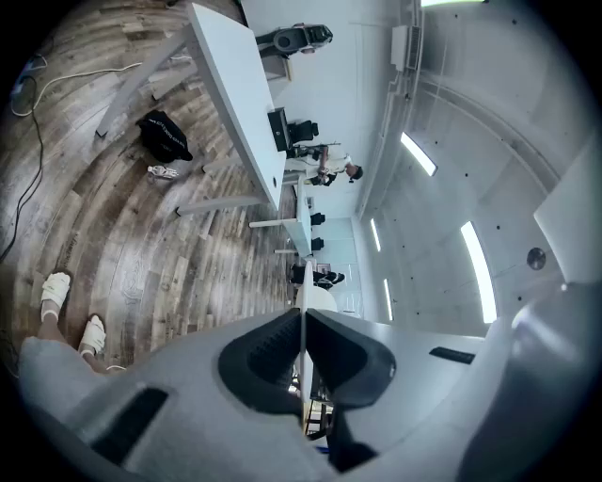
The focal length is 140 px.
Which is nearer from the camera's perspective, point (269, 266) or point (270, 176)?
point (270, 176)

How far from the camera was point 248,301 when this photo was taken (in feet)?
5.545

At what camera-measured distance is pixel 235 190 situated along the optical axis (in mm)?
1558

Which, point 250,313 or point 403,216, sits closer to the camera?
point 250,313

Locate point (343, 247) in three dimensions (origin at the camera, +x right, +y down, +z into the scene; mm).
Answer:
(1616, 299, 5326)

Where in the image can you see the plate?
[304, 306]

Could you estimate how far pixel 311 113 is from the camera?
2.772 meters

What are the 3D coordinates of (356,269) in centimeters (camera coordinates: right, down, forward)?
(199.9, 110.0, 489.4)

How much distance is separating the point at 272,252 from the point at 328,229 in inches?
140.11

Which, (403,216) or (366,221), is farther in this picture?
(366,221)

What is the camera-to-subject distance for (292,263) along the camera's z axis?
4.167 metres

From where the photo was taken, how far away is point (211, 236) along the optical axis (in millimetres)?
1157

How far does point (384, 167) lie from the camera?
3.492 m

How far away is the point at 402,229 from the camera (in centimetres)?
400.8

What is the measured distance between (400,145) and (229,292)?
169.37 inches

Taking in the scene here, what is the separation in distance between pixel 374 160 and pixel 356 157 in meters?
0.559

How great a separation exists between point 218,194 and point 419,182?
4.471m

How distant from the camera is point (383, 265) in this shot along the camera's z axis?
476.7cm
